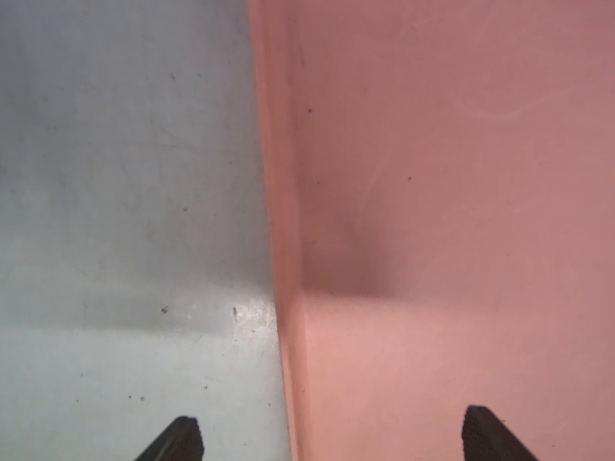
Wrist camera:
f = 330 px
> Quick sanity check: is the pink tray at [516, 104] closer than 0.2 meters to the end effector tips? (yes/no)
yes
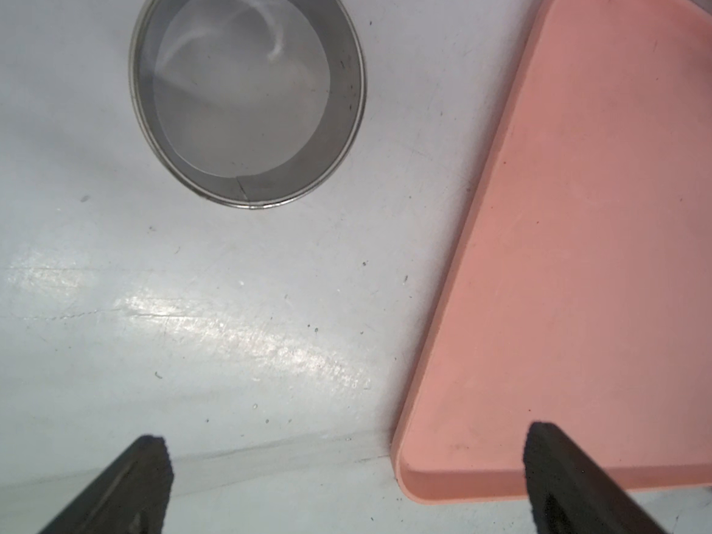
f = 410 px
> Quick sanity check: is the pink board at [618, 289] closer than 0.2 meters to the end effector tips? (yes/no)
no
